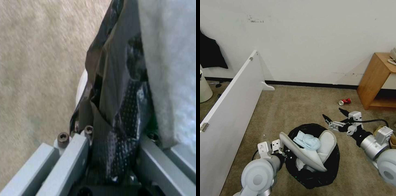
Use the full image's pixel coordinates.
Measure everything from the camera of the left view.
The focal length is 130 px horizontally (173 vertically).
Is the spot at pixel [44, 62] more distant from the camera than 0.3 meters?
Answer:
Yes
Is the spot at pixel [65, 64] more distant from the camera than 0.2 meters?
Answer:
Yes
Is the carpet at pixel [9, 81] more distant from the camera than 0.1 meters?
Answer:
Yes
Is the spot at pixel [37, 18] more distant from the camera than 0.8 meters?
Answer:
No
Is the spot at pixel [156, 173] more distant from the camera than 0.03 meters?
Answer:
Yes
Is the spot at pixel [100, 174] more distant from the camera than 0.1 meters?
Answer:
No
